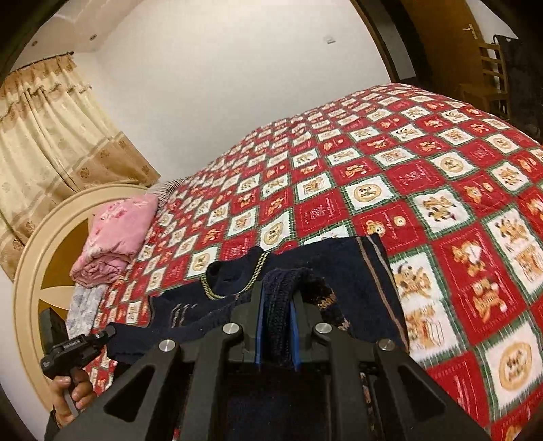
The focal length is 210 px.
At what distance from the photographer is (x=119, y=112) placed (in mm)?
1384

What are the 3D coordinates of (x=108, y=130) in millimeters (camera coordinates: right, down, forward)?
(-1356, -850, 1150)

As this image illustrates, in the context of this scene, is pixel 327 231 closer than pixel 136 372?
No

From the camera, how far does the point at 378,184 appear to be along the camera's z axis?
333mm

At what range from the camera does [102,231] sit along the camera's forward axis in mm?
771

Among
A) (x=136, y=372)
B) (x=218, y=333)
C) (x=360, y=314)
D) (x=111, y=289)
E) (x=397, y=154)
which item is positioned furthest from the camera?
(x=111, y=289)

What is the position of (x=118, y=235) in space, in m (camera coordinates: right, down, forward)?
(-0.718, 0.007, 0.769)

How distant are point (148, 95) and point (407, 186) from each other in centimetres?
217.9

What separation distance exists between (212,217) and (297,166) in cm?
29.0

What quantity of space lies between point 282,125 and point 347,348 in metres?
1.16

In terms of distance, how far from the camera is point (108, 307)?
603mm

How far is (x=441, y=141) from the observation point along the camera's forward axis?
1.037 feet

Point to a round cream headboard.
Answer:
(37, 244)

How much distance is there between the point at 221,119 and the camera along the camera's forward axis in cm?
165.6

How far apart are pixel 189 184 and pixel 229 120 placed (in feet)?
3.00

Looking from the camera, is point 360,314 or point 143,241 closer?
point 360,314

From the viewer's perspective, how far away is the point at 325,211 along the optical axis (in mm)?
359

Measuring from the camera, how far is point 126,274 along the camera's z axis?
0.70 meters
